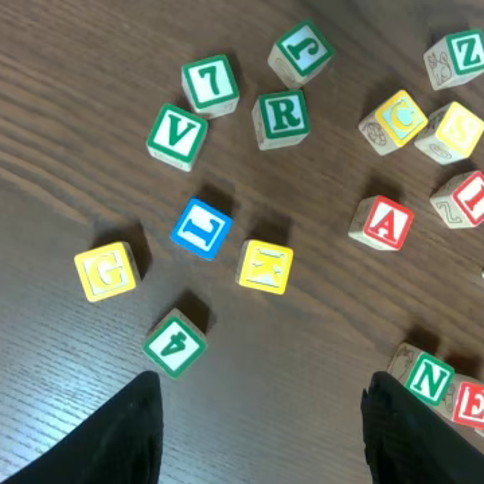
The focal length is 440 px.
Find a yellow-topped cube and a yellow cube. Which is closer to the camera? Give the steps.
Yellow-topped cube: pixel (447, 141), depth ≈ 30.1 cm
Yellow cube: pixel (105, 264), depth ≈ 26.4 cm
Compare the depths: 26.4 < 30.1
Closer to the camera: yellow cube
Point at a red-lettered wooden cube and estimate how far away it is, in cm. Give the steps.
Location: (381, 223)
Edge pixels: (371, 246), (391, 201)
Apparent size = sqrt((391 - 371)^2 + (246 - 201)^2) = 49 px
Real size ≈ 3.4 cm
Distance = focal length * real size / apparent size = 440 * 3.4 / 49 = 30.5 cm
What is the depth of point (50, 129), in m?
0.288
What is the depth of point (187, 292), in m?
0.301
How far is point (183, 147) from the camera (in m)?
0.272
